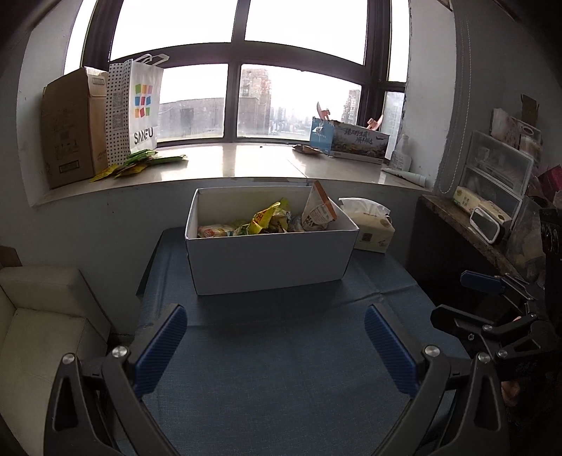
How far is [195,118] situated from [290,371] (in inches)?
41.62

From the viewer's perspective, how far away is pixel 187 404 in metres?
0.203

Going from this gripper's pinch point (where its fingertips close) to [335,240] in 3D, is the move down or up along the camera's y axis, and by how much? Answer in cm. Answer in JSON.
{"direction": "up", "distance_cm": 4.0}

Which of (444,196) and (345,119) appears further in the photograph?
(345,119)

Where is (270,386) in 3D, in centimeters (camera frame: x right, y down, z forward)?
(-0.9, 19.2, 24.4)

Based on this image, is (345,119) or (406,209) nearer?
(406,209)

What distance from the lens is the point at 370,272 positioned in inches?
17.91

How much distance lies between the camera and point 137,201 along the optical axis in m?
0.464

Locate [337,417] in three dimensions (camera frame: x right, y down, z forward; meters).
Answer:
(0.078, 0.229, 0.206)

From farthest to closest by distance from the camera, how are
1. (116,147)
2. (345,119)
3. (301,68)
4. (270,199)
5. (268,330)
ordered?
1. (345,119)
2. (301,68)
3. (116,147)
4. (270,199)
5. (268,330)

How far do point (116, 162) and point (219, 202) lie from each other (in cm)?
49.8

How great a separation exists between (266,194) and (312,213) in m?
0.147

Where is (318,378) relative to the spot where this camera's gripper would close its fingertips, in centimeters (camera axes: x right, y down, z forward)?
(5.8, 15.5, 12.6)

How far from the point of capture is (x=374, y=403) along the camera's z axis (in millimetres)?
219

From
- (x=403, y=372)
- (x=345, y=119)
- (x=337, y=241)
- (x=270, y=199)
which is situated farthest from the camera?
(x=345, y=119)

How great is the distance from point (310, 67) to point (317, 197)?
34.84 inches

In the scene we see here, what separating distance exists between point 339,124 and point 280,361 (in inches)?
33.40

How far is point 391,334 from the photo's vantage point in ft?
0.267

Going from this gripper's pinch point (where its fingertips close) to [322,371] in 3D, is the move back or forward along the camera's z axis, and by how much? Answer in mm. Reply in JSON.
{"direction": "forward", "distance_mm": 135}

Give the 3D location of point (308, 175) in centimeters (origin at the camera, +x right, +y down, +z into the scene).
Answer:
(8.7, -18.6, 57.1)

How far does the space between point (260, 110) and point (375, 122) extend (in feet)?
1.816

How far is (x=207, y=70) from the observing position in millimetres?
724

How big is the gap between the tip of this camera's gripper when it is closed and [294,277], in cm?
26.4

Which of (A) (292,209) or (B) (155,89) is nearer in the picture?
(A) (292,209)

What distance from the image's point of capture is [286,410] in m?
0.215

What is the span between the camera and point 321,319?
34.5cm

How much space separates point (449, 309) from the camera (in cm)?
11.3
